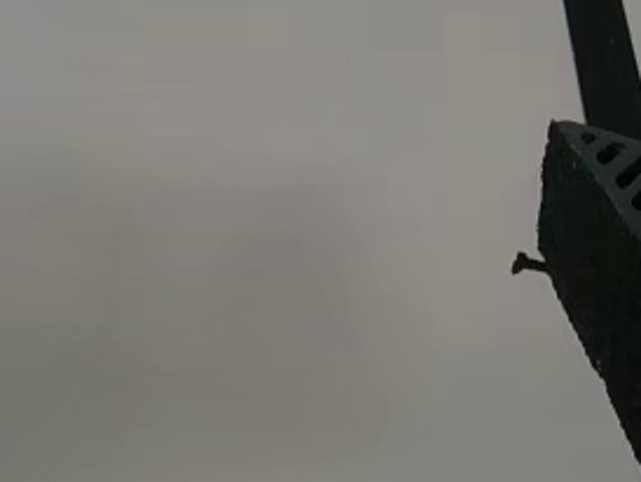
Input: I'm wondering how far pixel (235, 10) is from pixel (588, 389). Measure in cm.
Output: Roughly 19.8 cm in a straight line.
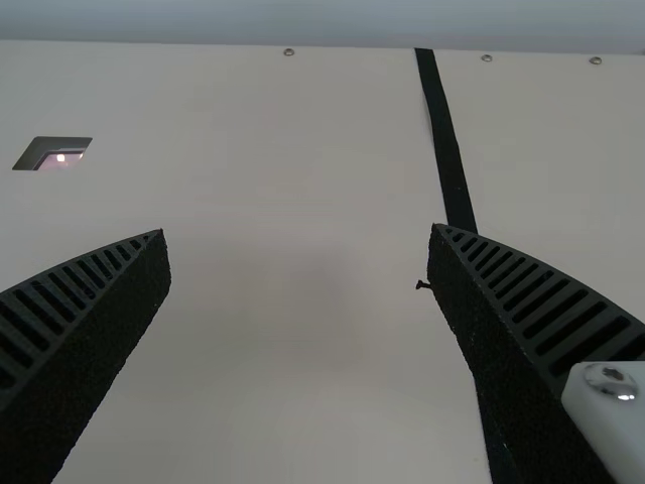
Input: I'm wondering how far pixel (36, 48) is from pixel (270, 338). Measure in cm.
Output: Roughly 52.4 cm in a straight line.
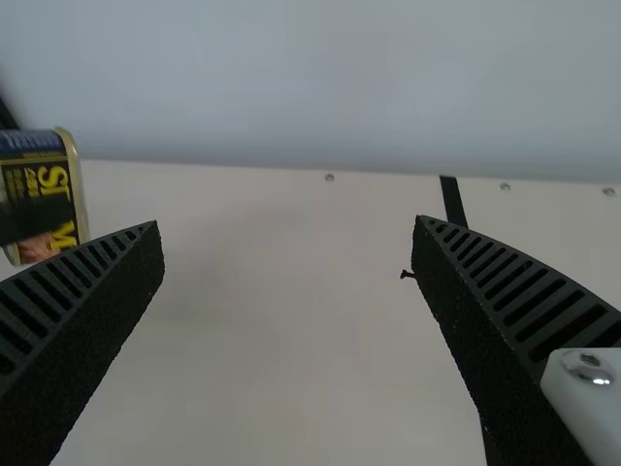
Input: I'm wondering how far pixel (303, 156) is from pixel (378, 178). Measure in cm.
Output: Roughly 13.5 cm in a straight line.
